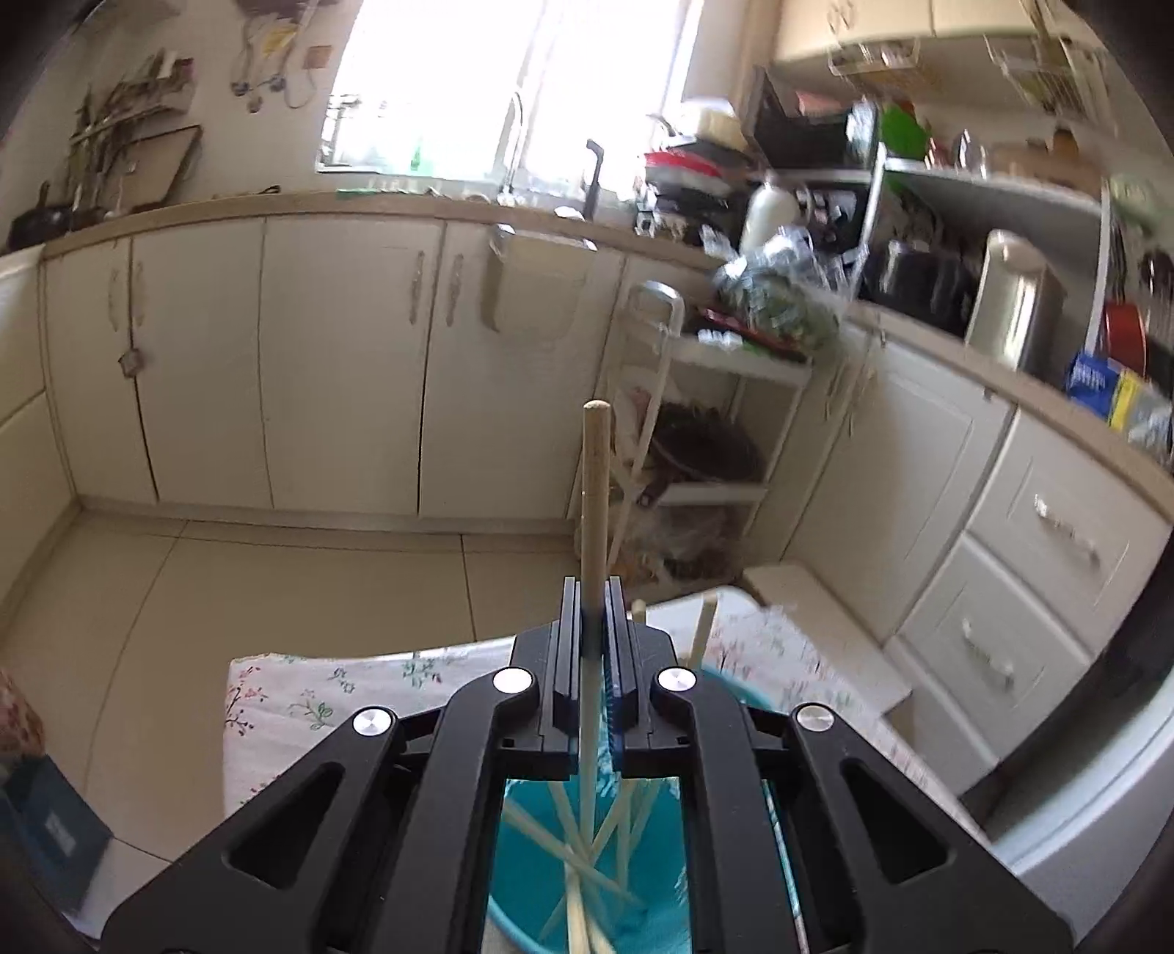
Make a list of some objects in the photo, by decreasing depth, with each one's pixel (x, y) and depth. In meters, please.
clear plastic bag: [674, 533]; 0.967 m
white plastic bottle: [773, 206]; 0.881 m
clear plastic bag: [768, 288]; 0.710 m
white rolling cart: [665, 338]; 0.697 m
black cooking pot: [937, 289]; 0.694 m

